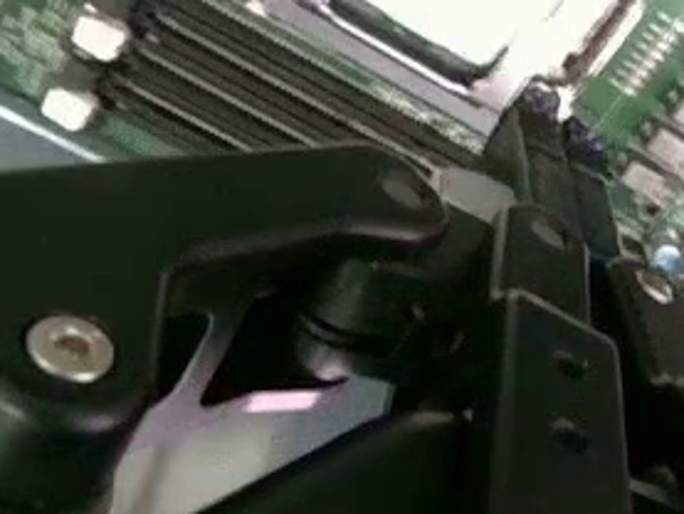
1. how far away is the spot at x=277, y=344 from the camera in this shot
Looks like 10.9 cm.
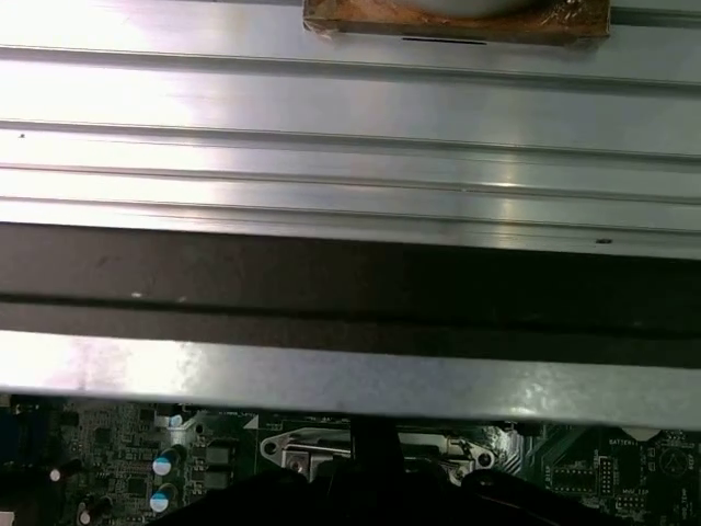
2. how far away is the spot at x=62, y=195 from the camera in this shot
Looks like 22.6 cm.
